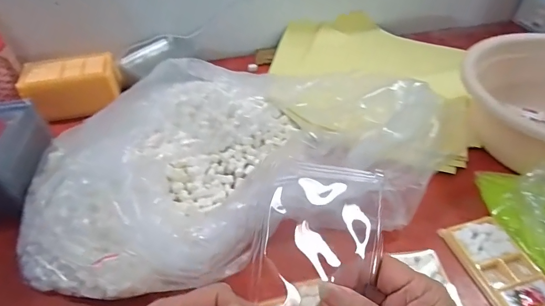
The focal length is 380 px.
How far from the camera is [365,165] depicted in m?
0.487

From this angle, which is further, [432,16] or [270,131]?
[432,16]

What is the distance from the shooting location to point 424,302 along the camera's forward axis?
21.1 cm

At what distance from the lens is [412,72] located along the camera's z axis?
819 millimetres

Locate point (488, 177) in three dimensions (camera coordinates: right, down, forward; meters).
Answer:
(0.319, 0.036, 0.533)

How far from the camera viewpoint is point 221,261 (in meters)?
0.430

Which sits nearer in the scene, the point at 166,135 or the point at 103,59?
the point at 166,135

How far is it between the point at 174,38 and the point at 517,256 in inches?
29.01

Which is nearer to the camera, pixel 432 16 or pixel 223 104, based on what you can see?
pixel 223 104

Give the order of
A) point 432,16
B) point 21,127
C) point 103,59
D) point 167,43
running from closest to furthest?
point 21,127, point 103,59, point 167,43, point 432,16

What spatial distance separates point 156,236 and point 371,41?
66.9 cm

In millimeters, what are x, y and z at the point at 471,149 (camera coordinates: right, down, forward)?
(328, -6, 597)

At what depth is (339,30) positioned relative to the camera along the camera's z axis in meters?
0.883

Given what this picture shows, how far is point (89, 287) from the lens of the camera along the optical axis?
417 mm

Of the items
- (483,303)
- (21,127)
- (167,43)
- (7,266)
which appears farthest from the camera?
(167,43)

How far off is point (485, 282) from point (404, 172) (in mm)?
160

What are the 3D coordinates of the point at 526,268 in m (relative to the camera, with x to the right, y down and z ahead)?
(0.303, 0.137, 0.420)

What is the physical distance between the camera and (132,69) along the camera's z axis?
2.520 feet

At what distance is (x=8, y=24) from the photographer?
0.713 metres

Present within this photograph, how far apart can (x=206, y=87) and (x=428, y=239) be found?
0.401m

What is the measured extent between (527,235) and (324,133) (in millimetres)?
284

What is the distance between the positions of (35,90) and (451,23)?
40.05 inches

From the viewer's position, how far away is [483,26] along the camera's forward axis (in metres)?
1.015
